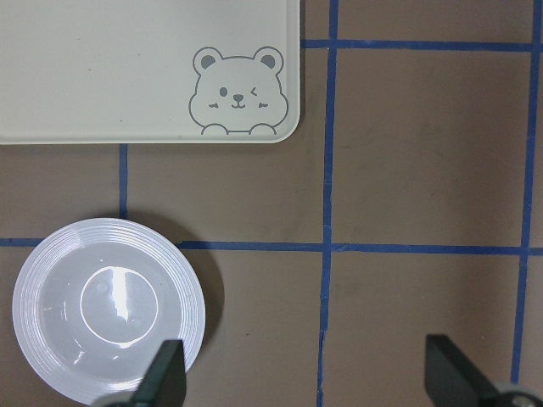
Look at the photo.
Lateral offset, tool tip to the round white plate seen at [106, 290]?
A: left 8.4 in
B: right 8.4 in

A

From the fingertips, how far forward (along the gripper axis) is the round white plate seen at [106, 290]?
A: 22.5 in
B: 12.0 in

B

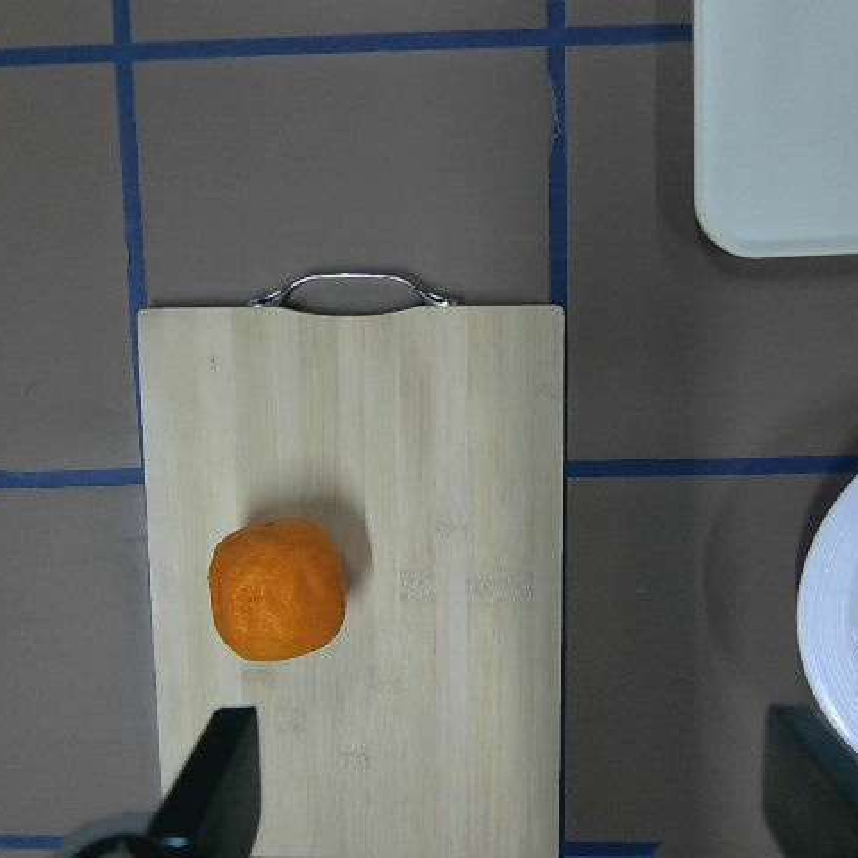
Lateral offset, tool tip to the orange?
A: right 3.8 in
B: left 3.8 in

B

From the fingertips, how far forward (along the gripper axis) is the bamboo cutting board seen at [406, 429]?
A: 3.1 in
B: 5.0 in
C: 7.9 in
D: 12.5 in

D

